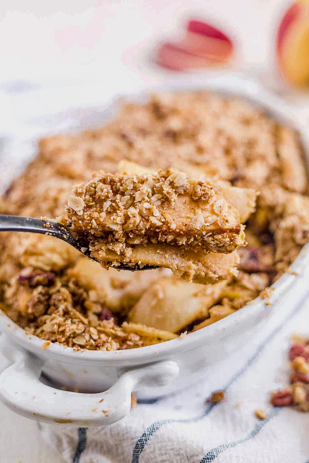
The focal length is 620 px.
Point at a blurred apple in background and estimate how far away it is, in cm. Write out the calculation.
Pixel: (197, 48)
Opposite edges: (157, 58), (231, 41)
Span in the image = sqrt((231 - 157)^2 + (58 - 41)^2) = 76 px
Physical span: about 6.0 cm
Distance from the camera = focal length * physical span / span in the image = 620 * 6.0 / 76 = 48.9 cm
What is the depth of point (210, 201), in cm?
30.3
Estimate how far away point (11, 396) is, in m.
0.302
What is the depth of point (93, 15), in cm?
56.7
